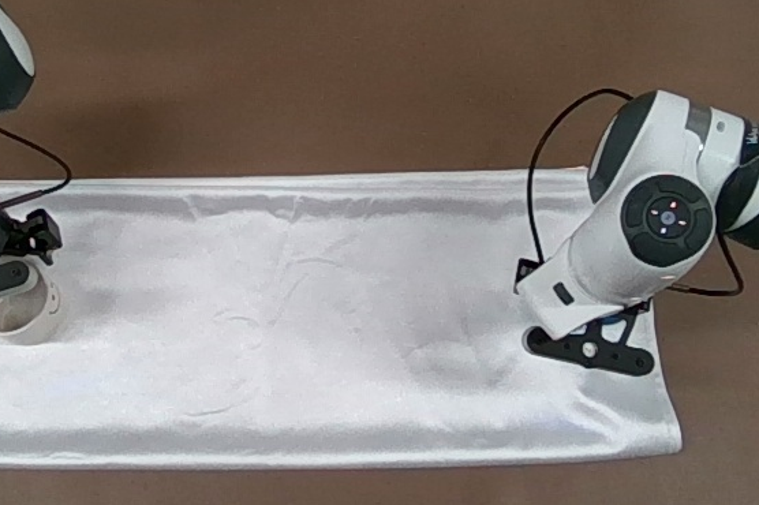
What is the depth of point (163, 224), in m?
1.105
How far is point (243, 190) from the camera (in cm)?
110.2
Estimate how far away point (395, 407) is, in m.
1.025
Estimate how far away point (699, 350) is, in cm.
104.4
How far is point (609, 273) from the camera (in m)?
0.719
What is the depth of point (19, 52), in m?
0.805
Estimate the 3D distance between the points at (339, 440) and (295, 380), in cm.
8.3
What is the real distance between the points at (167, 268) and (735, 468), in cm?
68.2
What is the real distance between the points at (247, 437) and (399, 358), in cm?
19.6
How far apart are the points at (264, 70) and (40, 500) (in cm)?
58.9
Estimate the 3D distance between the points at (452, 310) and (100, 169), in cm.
47.1
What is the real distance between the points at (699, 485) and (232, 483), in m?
0.516
